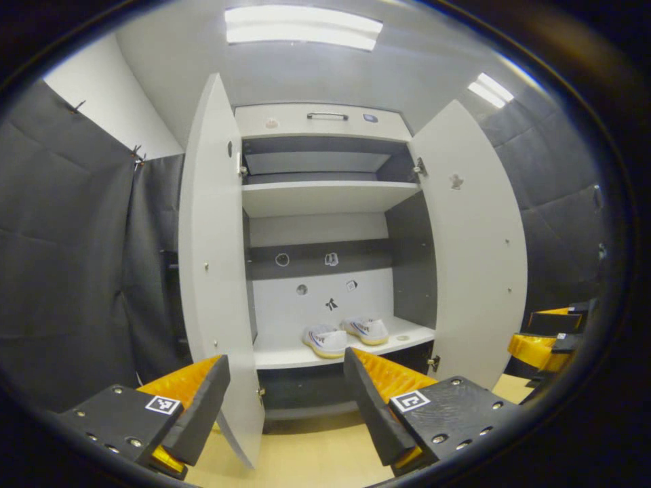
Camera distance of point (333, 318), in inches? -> 30.9 in
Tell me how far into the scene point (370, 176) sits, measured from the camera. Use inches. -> 34.9 in
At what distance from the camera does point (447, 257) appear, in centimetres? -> 53.8 cm
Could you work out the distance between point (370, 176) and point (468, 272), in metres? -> 0.612 m
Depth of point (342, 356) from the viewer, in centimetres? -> 47.4 cm
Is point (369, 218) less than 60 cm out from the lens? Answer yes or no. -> No
